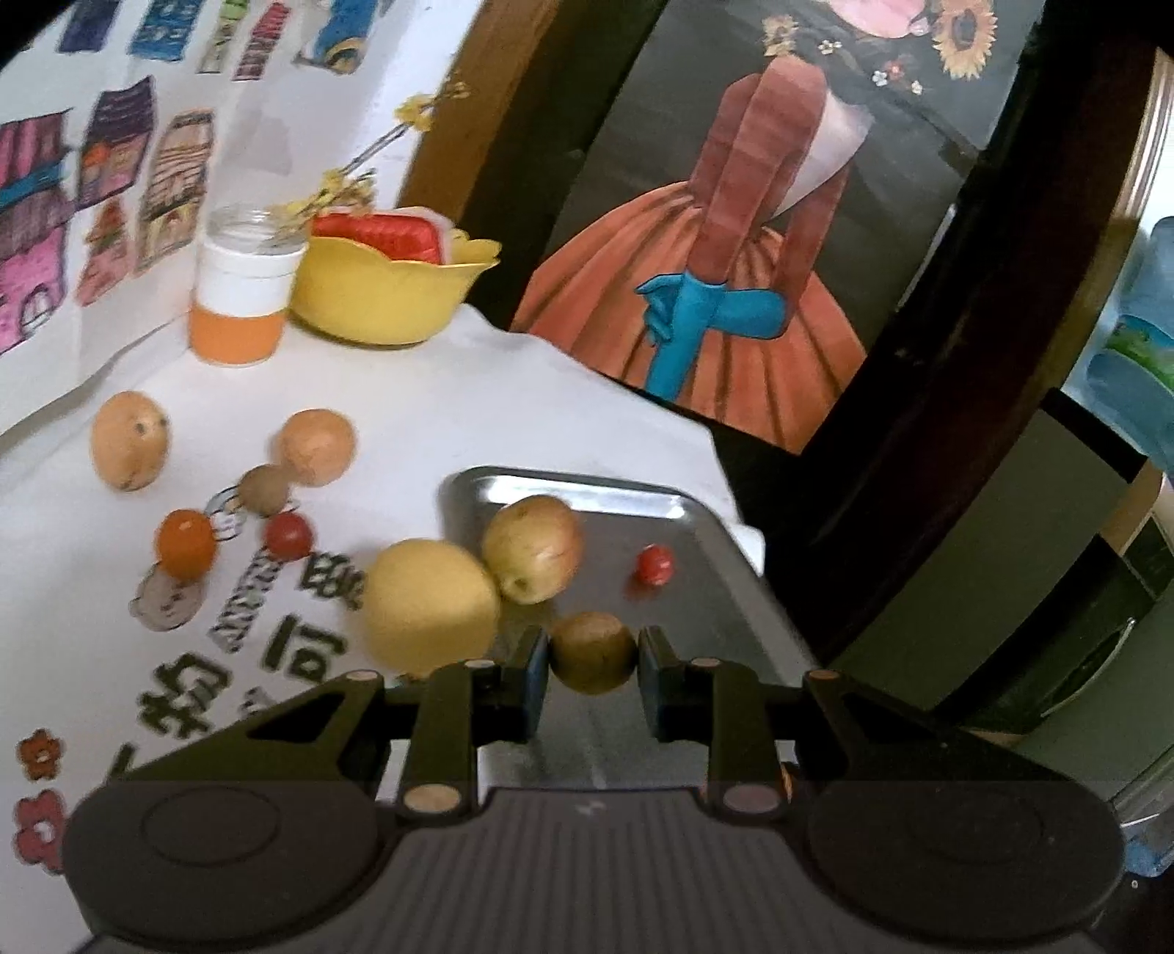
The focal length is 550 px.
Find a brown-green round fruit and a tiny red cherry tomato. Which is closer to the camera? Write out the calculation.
Brown-green round fruit: pixel (593, 647), depth ≈ 13.9 cm
Tiny red cherry tomato: pixel (287, 531), depth ≈ 22.8 cm
Compare the depths: 13.9 < 22.8
Closer: brown-green round fruit
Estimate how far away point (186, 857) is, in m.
0.038
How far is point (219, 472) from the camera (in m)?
0.255
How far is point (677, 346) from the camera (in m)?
0.867
